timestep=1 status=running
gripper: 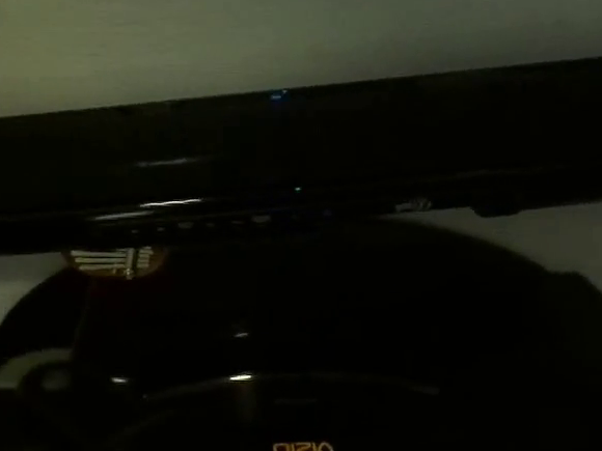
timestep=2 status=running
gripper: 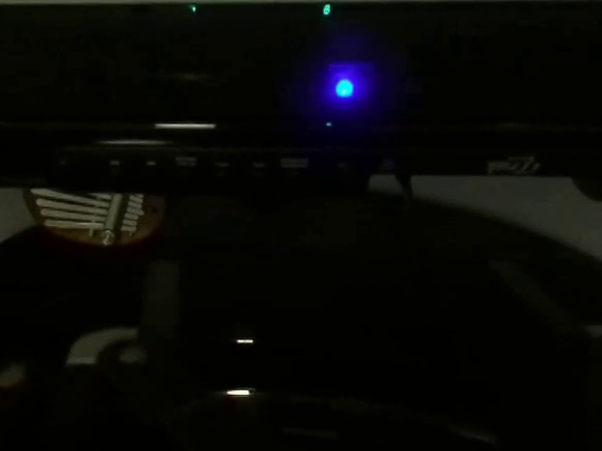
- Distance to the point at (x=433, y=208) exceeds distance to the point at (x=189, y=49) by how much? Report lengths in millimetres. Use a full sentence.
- The additional distance from the camera to the point at (x=433, y=208), beyond the point at (x=189, y=49), is 83 millimeters.
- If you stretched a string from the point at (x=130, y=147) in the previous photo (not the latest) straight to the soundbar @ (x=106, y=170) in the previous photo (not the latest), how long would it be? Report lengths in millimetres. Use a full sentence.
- The vector from the point at (x=130, y=147) in the previous photo (not the latest) to the soundbar @ (x=106, y=170) in the previous photo (not the latest) has a length of 18 millimeters.
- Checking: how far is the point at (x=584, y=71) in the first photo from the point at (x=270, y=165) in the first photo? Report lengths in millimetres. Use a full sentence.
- The segment joining the point at (x=584, y=71) in the first photo and the point at (x=270, y=165) in the first photo has a length of 166 millimeters.
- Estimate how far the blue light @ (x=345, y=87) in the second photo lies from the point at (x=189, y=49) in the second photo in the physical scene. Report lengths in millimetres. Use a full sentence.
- The direct distance between the point at (x=189, y=49) in the second photo and the blue light @ (x=345, y=87) in the second photo works out to 60 millimeters.
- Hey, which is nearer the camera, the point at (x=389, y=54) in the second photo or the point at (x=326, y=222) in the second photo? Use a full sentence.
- Of the point at (x=389, y=54) in the second photo and the point at (x=326, y=222) in the second photo, the one in front from the camera's view is the point at (x=389, y=54) in the second photo.
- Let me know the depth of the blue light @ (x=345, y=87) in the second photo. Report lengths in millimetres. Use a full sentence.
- The range from the camera to the blue light @ (x=345, y=87) in the second photo is 277 millimeters.
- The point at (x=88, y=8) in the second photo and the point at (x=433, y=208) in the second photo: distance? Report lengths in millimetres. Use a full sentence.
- The Euclidean distance from the point at (x=88, y=8) in the second photo to the point at (x=433, y=208) in the second photo measures 179 millimeters.
